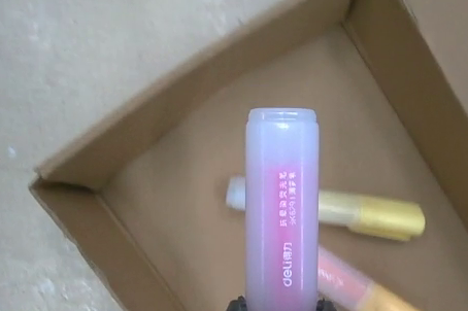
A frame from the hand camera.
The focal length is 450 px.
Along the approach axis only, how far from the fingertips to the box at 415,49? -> 13.7 cm.
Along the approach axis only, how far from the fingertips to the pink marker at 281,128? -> 2.8 cm.
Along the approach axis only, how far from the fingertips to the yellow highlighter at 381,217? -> 9.7 cm.
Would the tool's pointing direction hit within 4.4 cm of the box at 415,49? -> No.
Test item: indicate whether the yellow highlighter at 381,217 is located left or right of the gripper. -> Right.
